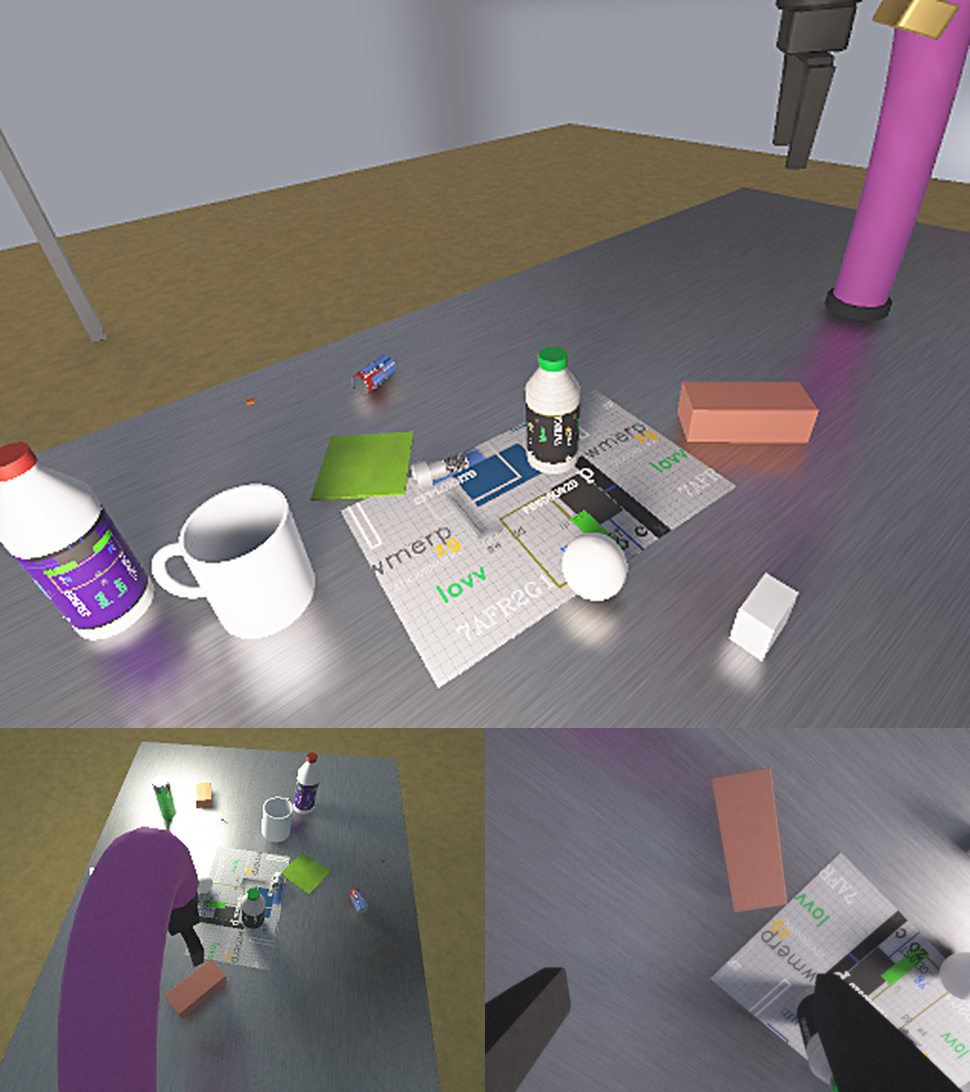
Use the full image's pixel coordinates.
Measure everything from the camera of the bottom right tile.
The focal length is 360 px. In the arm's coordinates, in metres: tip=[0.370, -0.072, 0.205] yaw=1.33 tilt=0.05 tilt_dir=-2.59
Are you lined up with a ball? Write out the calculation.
Ball: pixel (956, 975)
Where the gripper would land: (725, 854)
Offset right in the image ~ 0.264 m
Offset up in the image ~ -0.129 m
Image right, in the arm's axes = (cos(yaw), sin(yaw)) = (cos(1.33), sin(1.33)) = (0.238, 0.971)
Image up, in the arm's axes = (-sin(yaw), cos(yaw)) = (-0.971, 0.238)
Move = offset right * image right + offset up * image up = 0.264 * (0.238, 0.971) + (-0.129) * (-0.971, 0.238) = (0.188, 0.226) m
New position = tip + move = (0.370, -0.072) + (0.188, 0.226) = (0.558, 0.154) m
Length of the move = sqrt(0.188**2 + 0.226**2) = 0.294 m
Lined up (within 0.02 m)? 0.294 >= 0.02, so no
